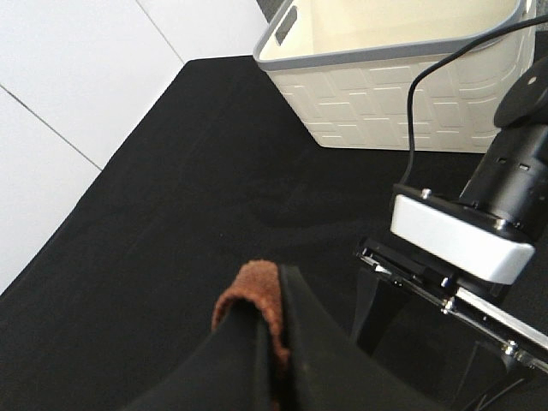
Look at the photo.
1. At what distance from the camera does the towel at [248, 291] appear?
About 0.10 meters from the camera.
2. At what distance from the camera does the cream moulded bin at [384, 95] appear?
About 0.57 meters from the camera.
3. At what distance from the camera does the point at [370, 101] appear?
About 0.59 meters from the camera.
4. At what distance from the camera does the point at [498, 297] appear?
About 0.30 meters from the camera.
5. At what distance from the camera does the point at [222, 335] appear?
About 0.08 meters from the camera.
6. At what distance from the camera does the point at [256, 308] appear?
About 0.09 meters from the camera.
